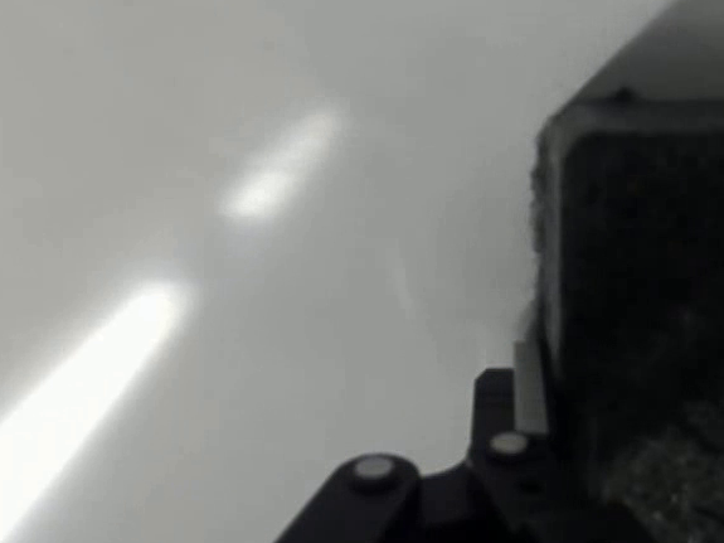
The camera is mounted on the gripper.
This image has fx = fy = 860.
The spot at pixel (718, 19) has a depth from the camera of 14.0 cm.
Of the pair the spot at pixel (184, 257) and the spot at pixel (612, 211), the one farther out is the spot at pixel (184, 257).
From the look of it, the spot at pixel (247, 85) is 15.7 cm from the camera.
